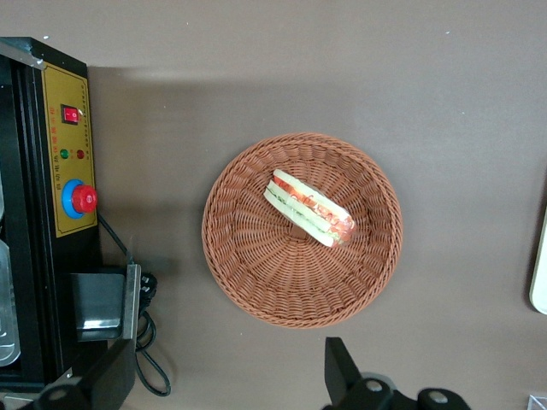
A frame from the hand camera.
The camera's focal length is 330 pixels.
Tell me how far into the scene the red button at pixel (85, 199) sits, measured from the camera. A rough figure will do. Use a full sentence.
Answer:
The distance from the camera to the red button at pixel (85, 199) comes out to 48 centimeters.
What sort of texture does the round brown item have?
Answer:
It has a woven, wicker-like texture with strands running around in rings.
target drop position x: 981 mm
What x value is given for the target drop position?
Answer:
The target drop position's x value is 981 mm.
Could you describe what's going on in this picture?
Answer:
A wrapped sandwich sits in a round, reddish-brown woven basket on a grey surface. To the left is a black machine with a yellow control panel, buttons and a coiled black cable. Dark gripper parts show along the bottom edge, and a bit of a white object peeks in at the right.
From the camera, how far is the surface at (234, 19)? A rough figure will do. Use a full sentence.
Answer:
As far as I can tell, the surface at (234, 19) is 50 centimeters from the camera.
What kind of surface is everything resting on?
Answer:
A plain, smooth grey surface.
